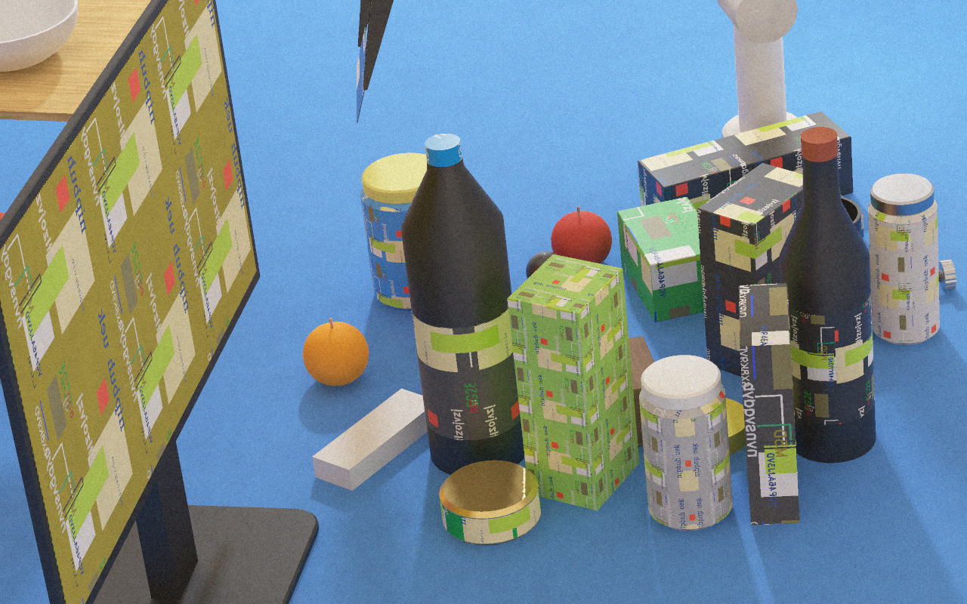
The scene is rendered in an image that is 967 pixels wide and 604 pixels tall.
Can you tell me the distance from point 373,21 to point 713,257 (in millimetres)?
415

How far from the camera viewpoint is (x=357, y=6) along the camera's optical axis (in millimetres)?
3370

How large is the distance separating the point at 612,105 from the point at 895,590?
0.931 meters

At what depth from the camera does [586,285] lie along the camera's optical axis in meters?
2.358

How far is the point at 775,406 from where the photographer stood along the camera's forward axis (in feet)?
7.610

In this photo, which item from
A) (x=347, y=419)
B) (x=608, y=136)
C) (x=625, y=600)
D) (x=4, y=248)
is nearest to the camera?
(x=4, y=248)

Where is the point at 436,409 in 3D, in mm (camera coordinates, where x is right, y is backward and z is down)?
(-41, -2464, 94)

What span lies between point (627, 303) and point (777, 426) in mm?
413

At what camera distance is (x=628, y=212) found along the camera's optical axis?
2738mm

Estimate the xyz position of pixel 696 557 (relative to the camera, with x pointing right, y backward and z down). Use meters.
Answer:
(0.177, -2.351, 0.213)

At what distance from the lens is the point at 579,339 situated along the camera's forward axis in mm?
2335

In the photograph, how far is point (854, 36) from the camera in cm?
316.6

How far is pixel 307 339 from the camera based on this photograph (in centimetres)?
262.6

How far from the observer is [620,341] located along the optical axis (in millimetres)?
2400

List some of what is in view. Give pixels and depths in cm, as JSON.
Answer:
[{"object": "bottle", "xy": [829, 314], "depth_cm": 237.3}]

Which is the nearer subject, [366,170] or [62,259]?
[62,259]

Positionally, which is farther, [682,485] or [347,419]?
[347,419]

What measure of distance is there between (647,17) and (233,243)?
0.948 metres
